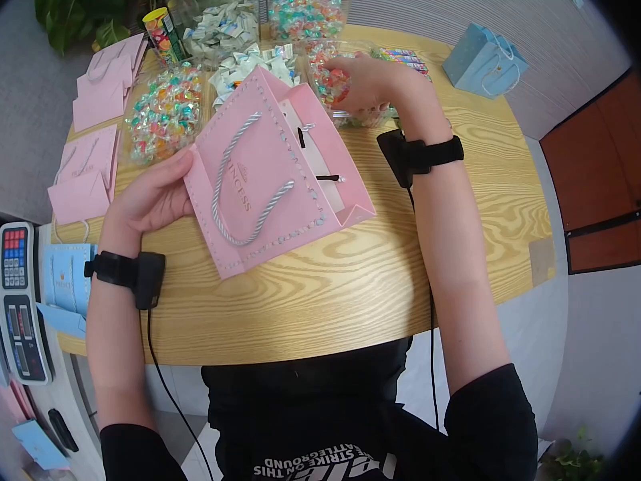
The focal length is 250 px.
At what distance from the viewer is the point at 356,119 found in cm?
31.4

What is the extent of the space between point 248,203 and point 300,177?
0.05 metres

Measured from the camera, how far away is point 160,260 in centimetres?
24.1

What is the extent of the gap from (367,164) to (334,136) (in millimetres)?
132

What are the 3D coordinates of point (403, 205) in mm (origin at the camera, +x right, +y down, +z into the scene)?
(115, -48, 325)

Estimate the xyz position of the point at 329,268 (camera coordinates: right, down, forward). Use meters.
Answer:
(0.012, 0.034, 0.298)

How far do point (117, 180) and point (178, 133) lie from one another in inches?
5.30

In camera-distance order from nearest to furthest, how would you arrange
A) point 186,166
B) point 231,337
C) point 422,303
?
point 186,166, point 231,337, point 422,303

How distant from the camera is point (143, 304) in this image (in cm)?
22.9

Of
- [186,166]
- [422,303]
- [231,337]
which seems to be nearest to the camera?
[186,166]

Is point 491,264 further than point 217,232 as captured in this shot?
Yes

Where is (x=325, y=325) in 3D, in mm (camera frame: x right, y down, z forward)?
(7, 102, 287)

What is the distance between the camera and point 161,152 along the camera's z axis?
0.27 m

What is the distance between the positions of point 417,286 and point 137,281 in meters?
0.35

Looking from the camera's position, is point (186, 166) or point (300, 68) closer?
point (186, 166)

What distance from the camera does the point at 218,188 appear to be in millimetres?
202

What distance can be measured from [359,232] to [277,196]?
17.3cm

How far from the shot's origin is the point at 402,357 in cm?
43.2

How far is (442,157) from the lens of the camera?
0.21 m

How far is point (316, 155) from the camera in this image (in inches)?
8.72

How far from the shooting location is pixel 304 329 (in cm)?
28.4

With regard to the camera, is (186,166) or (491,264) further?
(491,264)

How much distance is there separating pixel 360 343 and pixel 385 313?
0.05m
